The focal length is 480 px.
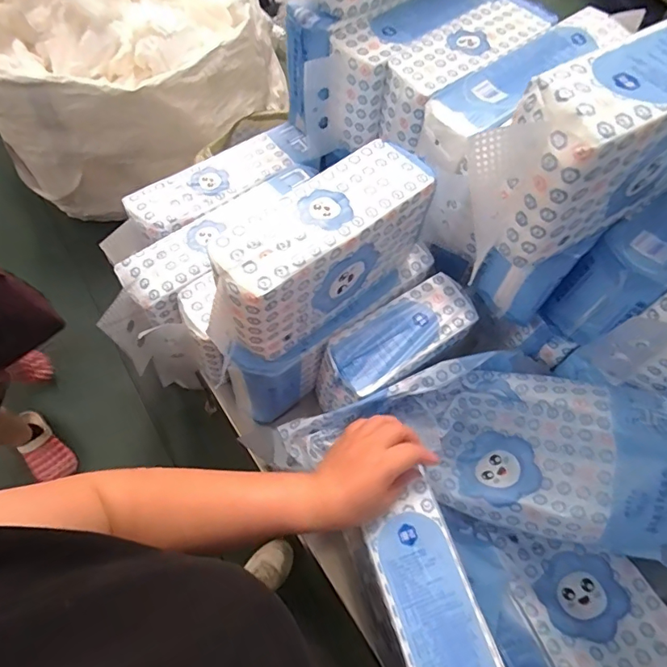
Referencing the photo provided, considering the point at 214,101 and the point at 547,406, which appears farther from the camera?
the point at 214,101

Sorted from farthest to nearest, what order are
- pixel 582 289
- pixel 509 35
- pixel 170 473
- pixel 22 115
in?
pixel 22 115
pixel 509 35
pixel 582 289
pixel 170 473

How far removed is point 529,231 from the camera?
1.449 feet

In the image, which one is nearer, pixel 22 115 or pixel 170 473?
pixel 170 473

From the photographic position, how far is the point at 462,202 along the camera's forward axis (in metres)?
0.60

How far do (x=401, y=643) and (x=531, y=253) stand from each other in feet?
1.29

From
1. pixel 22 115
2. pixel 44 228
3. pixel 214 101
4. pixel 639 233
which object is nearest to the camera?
pixel 639 233

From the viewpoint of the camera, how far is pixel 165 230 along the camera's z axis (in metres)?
0.65

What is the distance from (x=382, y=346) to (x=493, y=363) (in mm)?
143

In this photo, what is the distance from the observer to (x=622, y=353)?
0.56 m

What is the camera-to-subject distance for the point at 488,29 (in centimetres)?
64.3

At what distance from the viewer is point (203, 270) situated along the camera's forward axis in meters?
0.61

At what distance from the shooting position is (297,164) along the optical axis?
729 mm

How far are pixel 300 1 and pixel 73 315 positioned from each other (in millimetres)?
1488

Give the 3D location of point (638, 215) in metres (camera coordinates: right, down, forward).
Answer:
(0.325, -0.126, 0.507)

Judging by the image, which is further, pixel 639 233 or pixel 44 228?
pixel 44 228

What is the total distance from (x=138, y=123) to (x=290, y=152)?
2.614ft

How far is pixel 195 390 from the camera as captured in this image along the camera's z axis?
135.4 centimetres

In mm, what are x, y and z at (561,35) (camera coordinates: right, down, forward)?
(308, -403, 643)

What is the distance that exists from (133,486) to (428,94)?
0.55 metres

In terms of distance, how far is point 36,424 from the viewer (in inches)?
51.71

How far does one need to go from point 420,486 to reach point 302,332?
22.1 centimetres

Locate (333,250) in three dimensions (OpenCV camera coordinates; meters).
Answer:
(0.000, -0.083, 0.477)
